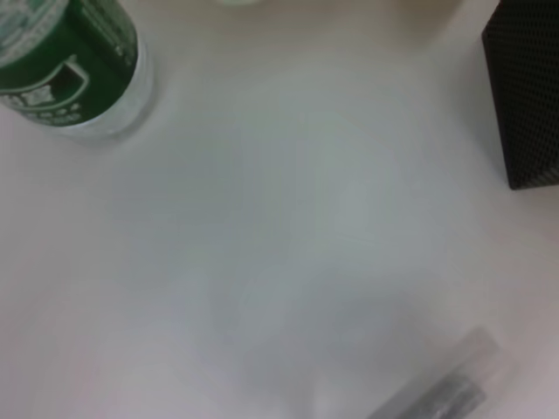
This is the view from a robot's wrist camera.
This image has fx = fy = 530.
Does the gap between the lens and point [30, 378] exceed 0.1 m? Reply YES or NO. YES
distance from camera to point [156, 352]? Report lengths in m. 0.223 m
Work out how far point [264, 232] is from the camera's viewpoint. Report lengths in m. 0.227 m
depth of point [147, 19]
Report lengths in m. 0.248 m
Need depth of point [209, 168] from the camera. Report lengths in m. 0.233 m
